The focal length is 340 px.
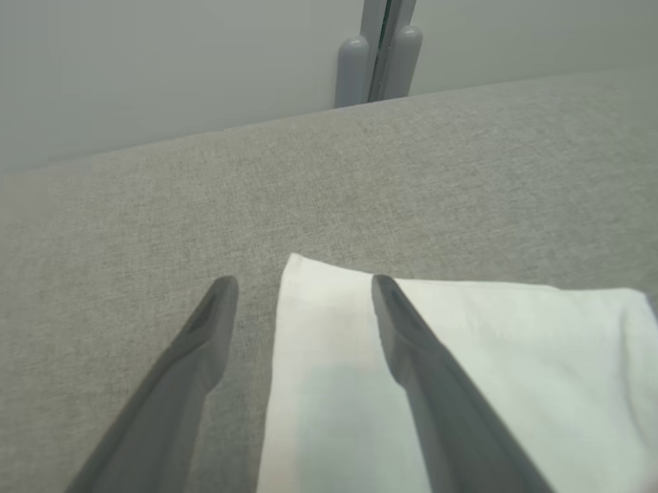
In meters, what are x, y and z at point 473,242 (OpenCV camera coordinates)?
(0.059, -0.002, 0.140)

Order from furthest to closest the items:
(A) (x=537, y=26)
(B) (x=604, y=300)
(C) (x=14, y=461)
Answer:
(A) (x=537, y=26) > (B) (x=604, y=300) > (C) (x=14, y=461)

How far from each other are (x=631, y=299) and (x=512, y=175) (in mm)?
70

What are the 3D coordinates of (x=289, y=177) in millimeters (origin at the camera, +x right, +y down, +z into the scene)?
(-18, -31, 155)

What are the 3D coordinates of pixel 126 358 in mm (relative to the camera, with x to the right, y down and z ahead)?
(-67, 37, 105)

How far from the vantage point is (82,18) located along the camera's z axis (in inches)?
12.65

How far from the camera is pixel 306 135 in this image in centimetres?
17.3

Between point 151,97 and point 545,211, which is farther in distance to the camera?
point 151,97

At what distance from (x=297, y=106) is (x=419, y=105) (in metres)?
0.337

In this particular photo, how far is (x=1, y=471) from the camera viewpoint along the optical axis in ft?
0.277

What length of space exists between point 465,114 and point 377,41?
0.281 meters

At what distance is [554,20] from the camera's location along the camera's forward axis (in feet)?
1.522

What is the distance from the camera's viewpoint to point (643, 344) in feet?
0.391

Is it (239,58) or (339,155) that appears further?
(239,58)

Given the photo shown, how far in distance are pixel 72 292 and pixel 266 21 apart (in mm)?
385

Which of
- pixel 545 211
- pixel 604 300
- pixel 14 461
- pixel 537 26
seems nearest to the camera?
pixel 14 461

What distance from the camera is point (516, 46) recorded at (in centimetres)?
49.9

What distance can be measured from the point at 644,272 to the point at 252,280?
0.522ft

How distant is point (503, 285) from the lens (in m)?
0.129

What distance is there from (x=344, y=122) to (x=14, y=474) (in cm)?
19.2

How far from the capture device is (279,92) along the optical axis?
0.470m

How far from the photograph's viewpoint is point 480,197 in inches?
6.07

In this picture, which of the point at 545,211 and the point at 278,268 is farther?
the point at 545,211
